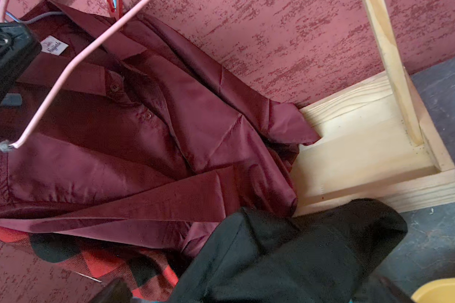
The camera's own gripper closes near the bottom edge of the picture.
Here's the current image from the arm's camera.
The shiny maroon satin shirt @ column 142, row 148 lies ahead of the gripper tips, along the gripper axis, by 281 mm.
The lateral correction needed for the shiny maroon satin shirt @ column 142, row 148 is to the left.
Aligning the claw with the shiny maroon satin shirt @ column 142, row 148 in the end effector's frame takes 164 mm to the left and 80 mm down.
